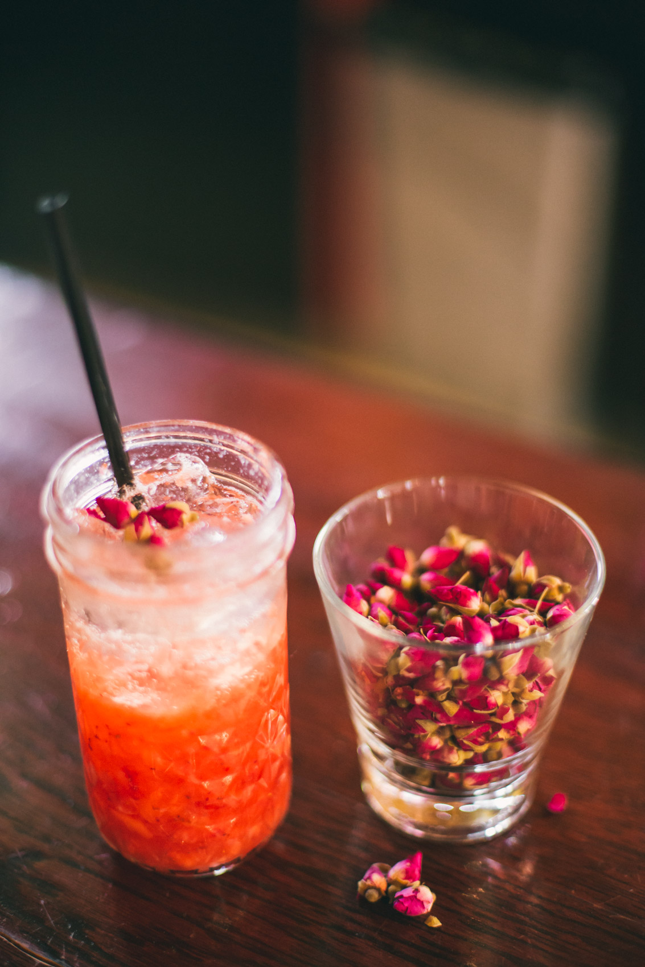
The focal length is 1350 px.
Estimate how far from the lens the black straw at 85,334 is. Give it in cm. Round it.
~39 cm
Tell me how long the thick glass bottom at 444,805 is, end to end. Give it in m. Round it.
~0.05 m
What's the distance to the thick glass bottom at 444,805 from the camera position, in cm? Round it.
~43 cm
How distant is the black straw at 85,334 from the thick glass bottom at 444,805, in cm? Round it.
~19 cm
